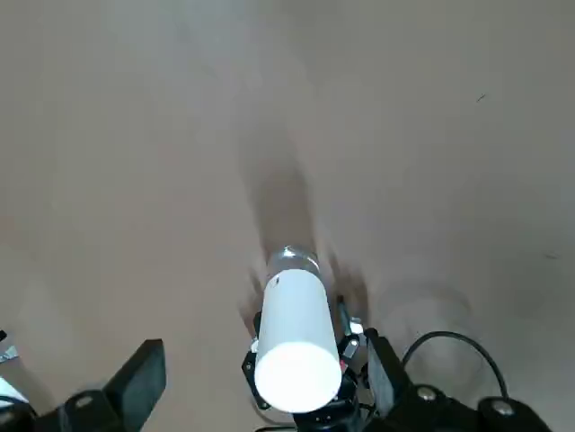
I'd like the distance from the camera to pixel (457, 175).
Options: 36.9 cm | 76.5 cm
36.9 cm

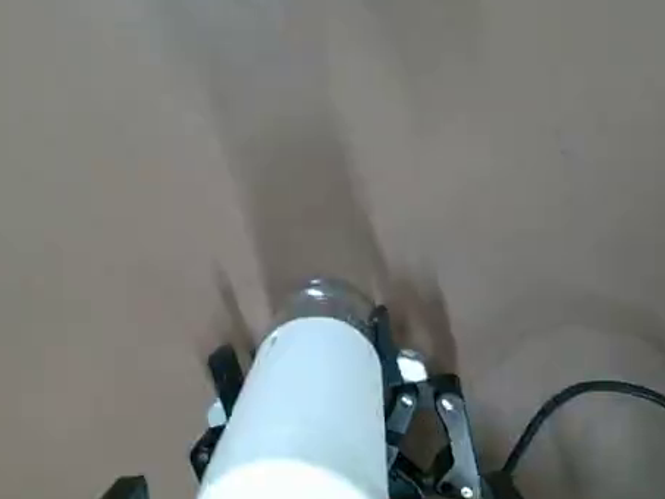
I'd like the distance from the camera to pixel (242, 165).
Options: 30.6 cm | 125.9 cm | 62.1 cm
30.6 cm

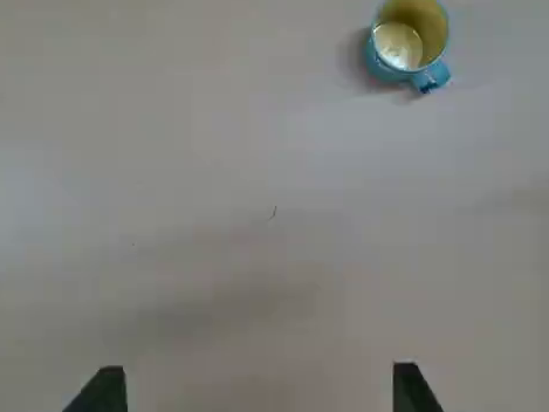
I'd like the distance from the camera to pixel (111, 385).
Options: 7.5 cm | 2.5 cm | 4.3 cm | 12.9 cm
12.9 cm

